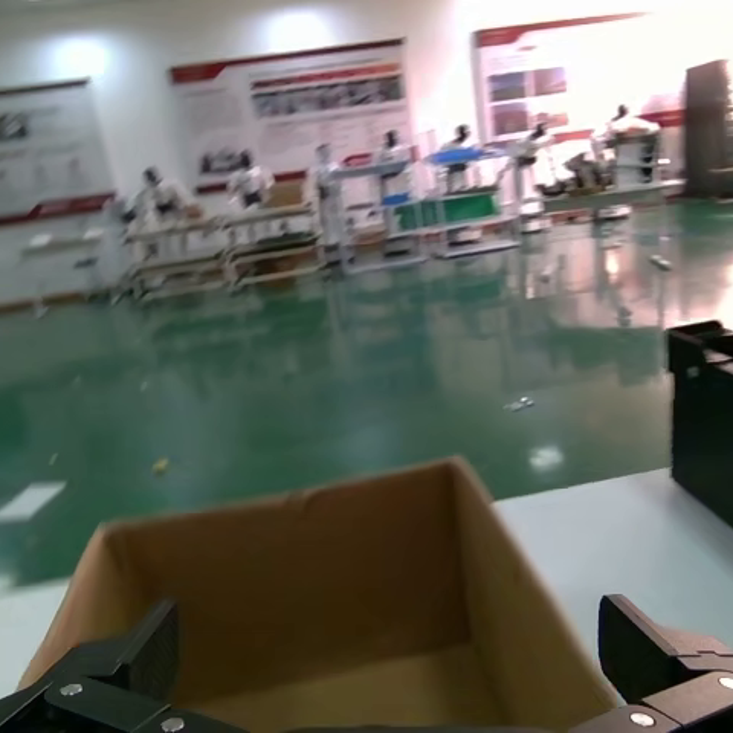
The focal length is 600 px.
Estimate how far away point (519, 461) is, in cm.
252.6
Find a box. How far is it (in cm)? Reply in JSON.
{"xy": [370, 602], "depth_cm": 42.8}
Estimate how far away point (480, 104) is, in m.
7.057
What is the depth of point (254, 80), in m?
6.835
